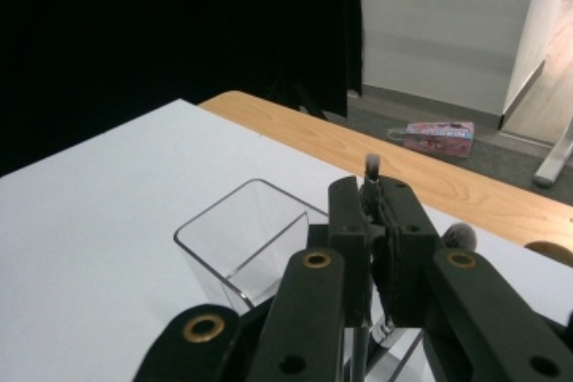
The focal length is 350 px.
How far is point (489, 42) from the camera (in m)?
1.38
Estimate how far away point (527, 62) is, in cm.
157.1
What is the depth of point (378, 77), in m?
1.82
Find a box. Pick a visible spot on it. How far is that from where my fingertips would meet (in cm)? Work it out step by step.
Where the fingertips would meet: at (360, 210), depth ≈ 11.2 cm
Box: at (443, 139), depth ≈ 139.2 cm
Forward = object depth − fingertip depth = 139.2 − 11.2 = 128.0 cm
Right of the fingertips ≈ 43.3 cm
Down from the fingertips ≈ -21.2 cm
Total distance = √(forward² + right² + down²) = √(128.0² + 43.3² + (-21.2)²) = 136.8 cm
